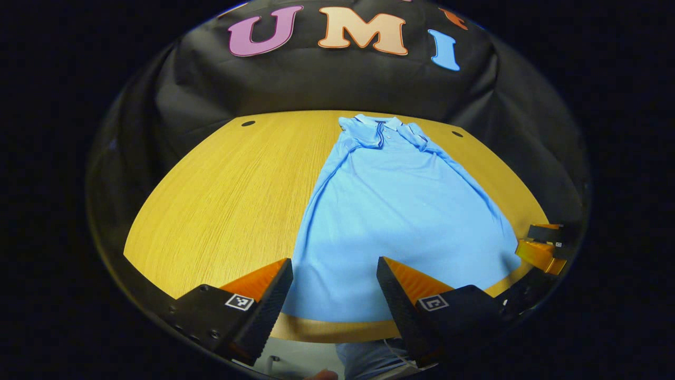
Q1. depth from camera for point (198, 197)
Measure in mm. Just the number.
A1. 236

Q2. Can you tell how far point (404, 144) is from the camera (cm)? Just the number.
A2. 38.3

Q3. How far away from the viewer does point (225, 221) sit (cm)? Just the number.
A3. 20.6

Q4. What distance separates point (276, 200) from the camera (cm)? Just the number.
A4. 24.2

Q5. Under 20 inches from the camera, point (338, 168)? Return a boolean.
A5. true

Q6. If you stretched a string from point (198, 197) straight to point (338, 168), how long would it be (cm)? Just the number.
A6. 27.5

